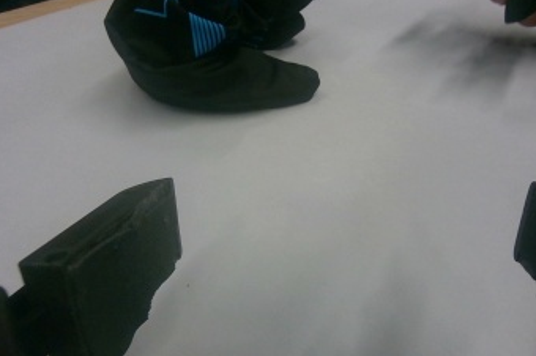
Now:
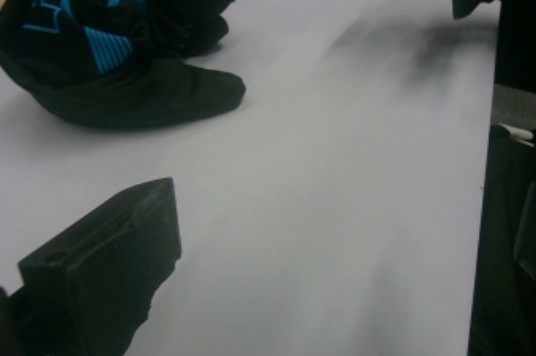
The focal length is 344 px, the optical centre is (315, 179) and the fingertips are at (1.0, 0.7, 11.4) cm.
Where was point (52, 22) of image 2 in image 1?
[162, 7]
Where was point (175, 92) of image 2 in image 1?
[255, 80]
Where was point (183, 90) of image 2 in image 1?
[263, 79]
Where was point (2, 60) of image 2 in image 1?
[114, 39]
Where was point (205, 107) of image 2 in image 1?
[281, 97]
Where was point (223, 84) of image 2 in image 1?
[299, 76]
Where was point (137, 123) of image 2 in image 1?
[218, 107]
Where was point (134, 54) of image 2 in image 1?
[226, 41]
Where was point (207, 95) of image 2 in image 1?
[284, 85]
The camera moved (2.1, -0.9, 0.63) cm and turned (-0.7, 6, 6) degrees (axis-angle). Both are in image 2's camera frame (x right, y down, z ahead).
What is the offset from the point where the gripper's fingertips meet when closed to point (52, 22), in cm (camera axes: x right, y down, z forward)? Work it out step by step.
In image 1: (162, 7)
Lens distortion: small
Without the rotation = (162, 7) rotated by (0.7, -6, -6) degrees = (97, 12)
Disparity in x = 97 − 52 = 45 px
Pixels from centre = 97 − 315 = -218 px
Depth = (focal length × move right − pixels from centre × move ahead) ÷ disparity = (344 × 2.1 − (-218) × 0.63) ÷ 45 = (722.4 − (-137.34)) ÷ 45 = 859.74 ÷ 45 = 19.1 cm
Right of the camera ≈ -14.8 cm
Down from the camera ≈ -8.9 cm
From the fingertips = (right, down, depth) − fingertips = (-14.8, -8.9, 19.1) − (1.0, 0.7, 11.4) = (-15.8, -9.6, 7.7) cm
Would the fingertips close on that exact spot? no
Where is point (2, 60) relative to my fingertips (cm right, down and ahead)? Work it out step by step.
In image 1: (114, 39)
Lens distortion: small
Without the rotation = (114, 39) rotated by (0.7, -6, -6) degrees = (46, 49)
Disparity in x = 46 − 2 = 44 px
Pixels from centre = 46 − 315 = -269 px
Depth = (focal length × move right − pixels from centre × move ahead) ÷ disparity = (344 × 2.1 − (-269) × 0.63) ÷ 44 = (722.4 − (-169.47)) ÷ 44 = 891.87 ÷ 44 = 20.3 cm
Right of the camera ≈ -18.7 cm
Down from the camera ≈ -7.1 cm
From the fingertips = (right, down, depth) − fingertips = (-18.7, -7.1, 20.3) − (1.0, 0.7, 11.4) = (-19.7, -7.8, 8.9) cm
Would the fingertips close on that exact spot? no
